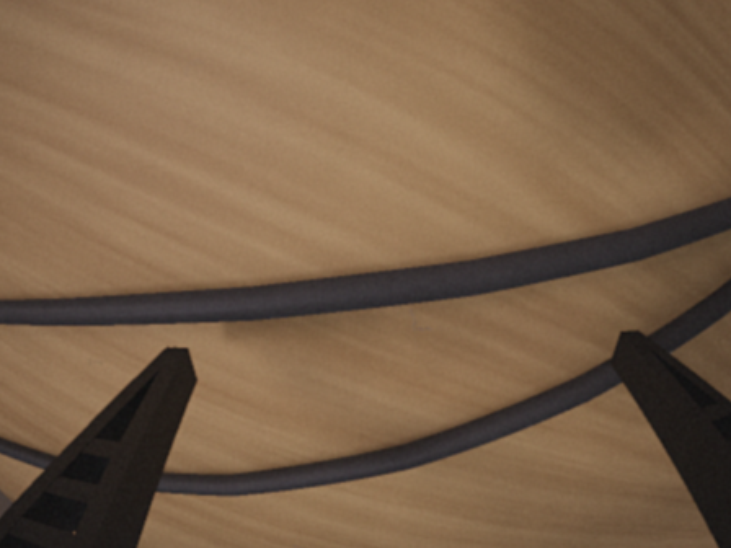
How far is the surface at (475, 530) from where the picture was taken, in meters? approx. 0.121 m
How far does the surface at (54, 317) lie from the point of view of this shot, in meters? approx. 0.079 m
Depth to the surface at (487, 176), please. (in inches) approx. 2.8 in
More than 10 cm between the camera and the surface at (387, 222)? no
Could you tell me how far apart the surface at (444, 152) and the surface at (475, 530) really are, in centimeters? approx. 11.9 cm
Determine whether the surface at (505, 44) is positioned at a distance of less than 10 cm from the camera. yes
